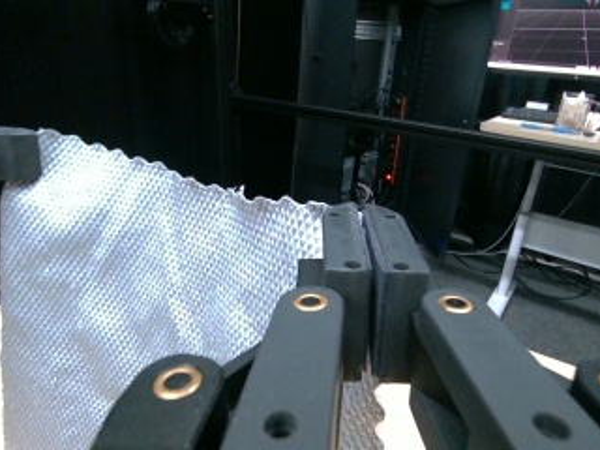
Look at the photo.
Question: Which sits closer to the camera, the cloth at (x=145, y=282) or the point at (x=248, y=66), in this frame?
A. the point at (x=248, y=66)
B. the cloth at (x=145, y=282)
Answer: B

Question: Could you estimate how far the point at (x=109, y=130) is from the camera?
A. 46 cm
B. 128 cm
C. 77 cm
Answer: B

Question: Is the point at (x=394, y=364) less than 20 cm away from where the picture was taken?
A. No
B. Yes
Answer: B

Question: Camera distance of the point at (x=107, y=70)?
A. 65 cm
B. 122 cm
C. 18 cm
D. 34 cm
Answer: B

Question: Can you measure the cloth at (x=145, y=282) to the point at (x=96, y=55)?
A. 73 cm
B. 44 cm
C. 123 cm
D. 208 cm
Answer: C

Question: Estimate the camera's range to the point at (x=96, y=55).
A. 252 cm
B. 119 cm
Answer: B

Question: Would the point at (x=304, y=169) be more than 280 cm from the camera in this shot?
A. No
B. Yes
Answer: A

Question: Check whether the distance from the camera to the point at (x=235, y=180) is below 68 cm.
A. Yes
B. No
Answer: B

